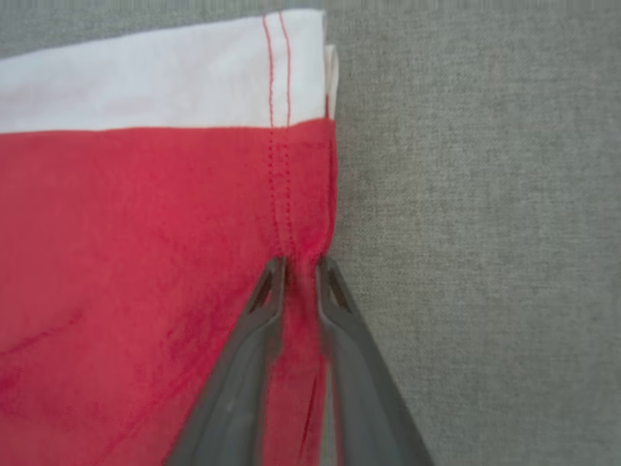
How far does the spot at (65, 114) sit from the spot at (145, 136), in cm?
Estimated: 3.1 cm.

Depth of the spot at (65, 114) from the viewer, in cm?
It's 10.5 cm away.

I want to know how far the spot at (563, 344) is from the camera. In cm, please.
The camera is 9.0 cm from the spot at (563, 344).

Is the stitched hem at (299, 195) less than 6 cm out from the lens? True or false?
False.

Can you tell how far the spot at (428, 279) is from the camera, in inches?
It's about 3.7 in away.

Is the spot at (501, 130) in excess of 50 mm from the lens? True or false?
True.

